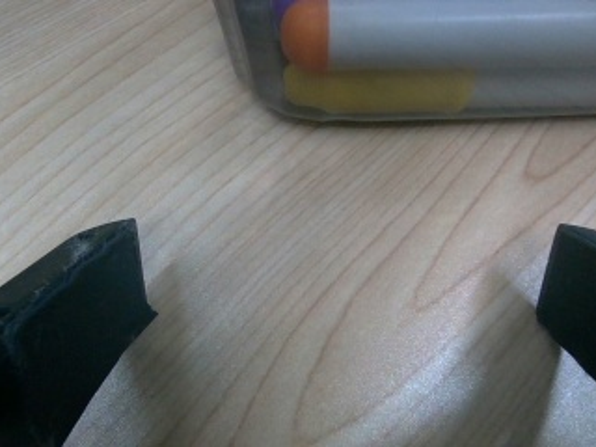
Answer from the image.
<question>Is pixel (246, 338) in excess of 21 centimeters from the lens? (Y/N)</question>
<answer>N</answer>
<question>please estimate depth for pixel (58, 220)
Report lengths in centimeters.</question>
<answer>10.7 centimeters</answer>
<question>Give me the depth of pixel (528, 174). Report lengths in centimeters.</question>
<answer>11.4 centimeters</answer>
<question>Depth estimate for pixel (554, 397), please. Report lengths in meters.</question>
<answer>0.089 meters</answer>
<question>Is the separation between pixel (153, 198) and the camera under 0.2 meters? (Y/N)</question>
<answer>Y</answer>
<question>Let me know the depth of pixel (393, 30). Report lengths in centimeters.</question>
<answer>8.9 centimeters</answer>
